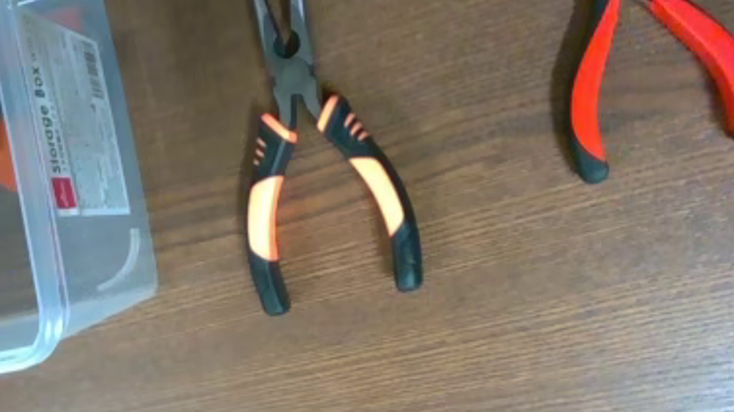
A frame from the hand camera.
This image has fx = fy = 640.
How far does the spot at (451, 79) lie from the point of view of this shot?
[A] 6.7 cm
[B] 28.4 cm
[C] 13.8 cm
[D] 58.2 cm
[B] 28.4 cm
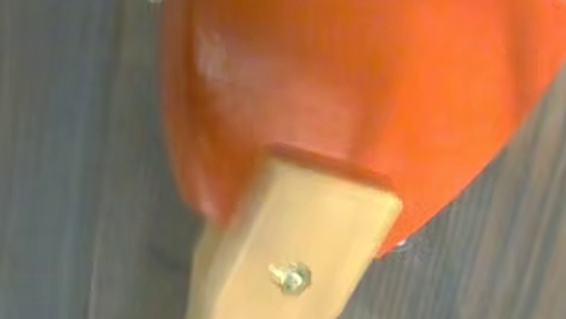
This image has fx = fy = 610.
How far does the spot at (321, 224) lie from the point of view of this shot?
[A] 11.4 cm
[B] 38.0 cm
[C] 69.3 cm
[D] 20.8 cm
[A] 11.4 cm
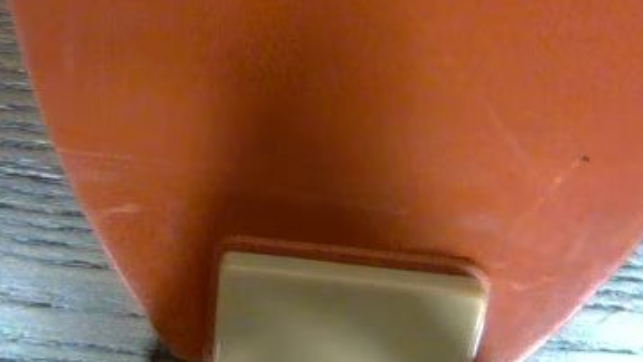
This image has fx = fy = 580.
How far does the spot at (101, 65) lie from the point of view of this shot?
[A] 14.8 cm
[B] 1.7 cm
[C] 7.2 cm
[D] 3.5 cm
[C] 7.2 cm
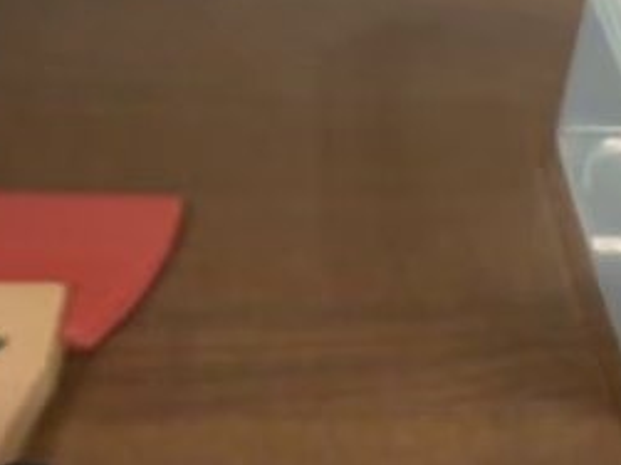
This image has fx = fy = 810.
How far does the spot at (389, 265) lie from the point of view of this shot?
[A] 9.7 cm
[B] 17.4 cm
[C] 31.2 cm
[C] 31.2 cm
